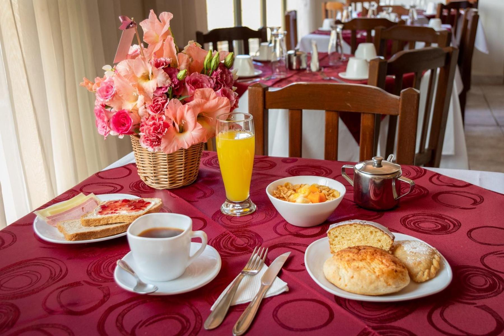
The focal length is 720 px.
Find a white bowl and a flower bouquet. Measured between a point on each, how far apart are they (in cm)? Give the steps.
White bowl: pixel (306, 209), depth ≈ 114.6 cm
Flower bouquet: pixel (165, 102), depth ≈ 123.7 cm
Difference in the image plane ≈ 29.4 cm
Depth difference = 123.7 − 114.6 = 9.1 cm
Straight-line distance = √(difference in the image plane² + depth difference²) = √(29.4² + 9.1²) = 30.8 cm
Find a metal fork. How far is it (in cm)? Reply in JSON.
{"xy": [234, 286], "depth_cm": 99.4}
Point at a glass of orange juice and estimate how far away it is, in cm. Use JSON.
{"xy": [236, 160], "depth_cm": 123.7}
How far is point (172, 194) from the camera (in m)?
1.336
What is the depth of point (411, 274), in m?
0.991
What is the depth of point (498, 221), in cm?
118.6
